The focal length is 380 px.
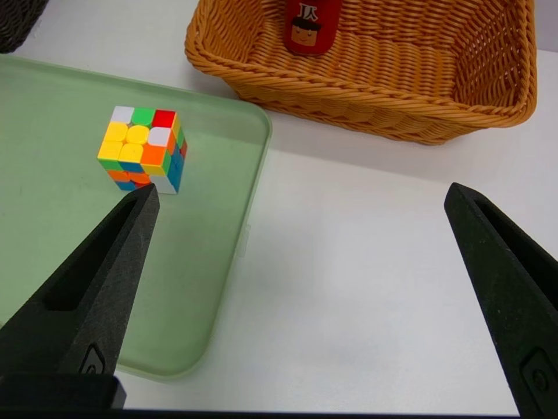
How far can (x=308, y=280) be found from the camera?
1.074ft

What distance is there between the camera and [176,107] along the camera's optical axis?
15.65 inches

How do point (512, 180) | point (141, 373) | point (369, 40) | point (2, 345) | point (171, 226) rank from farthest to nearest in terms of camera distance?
point (369, 40) > point (512, 180) > point (171, 226) > point (141, 373) > point (2, 345)

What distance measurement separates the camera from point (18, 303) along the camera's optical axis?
30.9cm

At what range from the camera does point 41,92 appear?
0.401 metres

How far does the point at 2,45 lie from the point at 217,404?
0.440 m

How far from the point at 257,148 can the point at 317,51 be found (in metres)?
0.129

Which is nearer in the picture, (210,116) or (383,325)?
(383,325)

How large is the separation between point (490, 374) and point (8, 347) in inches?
13.26

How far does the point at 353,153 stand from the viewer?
0.383m

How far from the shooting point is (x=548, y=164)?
387mm

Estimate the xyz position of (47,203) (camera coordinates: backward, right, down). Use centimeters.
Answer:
(-34.7, -21.8, -0.5)

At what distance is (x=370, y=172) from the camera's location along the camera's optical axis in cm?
37.5

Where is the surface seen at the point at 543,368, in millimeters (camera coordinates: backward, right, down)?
(-74, 51, 31)

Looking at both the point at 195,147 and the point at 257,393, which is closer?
the point at 257,393

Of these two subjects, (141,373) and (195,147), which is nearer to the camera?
(141,373)

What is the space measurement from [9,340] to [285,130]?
0.350 metres

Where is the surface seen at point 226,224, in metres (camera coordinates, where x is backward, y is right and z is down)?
(-0.345, -0.048, 0.014)

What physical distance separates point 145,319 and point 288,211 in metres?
0.156

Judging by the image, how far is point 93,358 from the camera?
0.073 meters

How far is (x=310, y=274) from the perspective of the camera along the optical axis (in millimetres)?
329

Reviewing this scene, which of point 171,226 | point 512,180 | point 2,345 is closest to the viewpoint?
point 2,345

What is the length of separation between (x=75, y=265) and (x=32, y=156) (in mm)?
355
